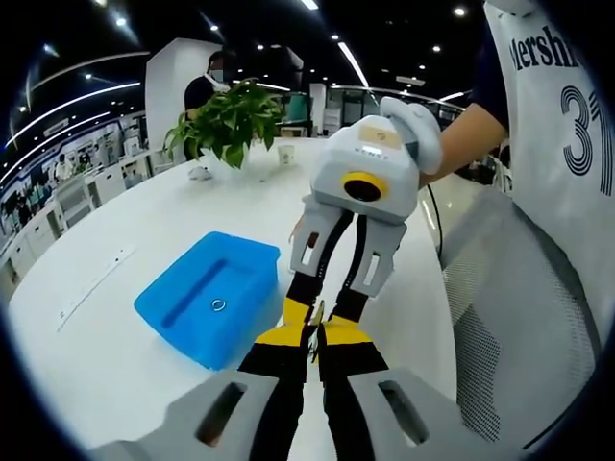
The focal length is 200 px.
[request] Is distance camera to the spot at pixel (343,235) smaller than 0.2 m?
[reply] Nope.
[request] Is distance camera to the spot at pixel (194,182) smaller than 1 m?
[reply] Yep.
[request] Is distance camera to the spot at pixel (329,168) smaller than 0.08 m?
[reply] Nope.
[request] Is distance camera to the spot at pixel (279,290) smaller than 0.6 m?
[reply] Yep.
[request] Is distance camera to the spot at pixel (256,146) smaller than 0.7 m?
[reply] Nope.
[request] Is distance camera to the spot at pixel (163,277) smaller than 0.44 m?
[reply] Yep.
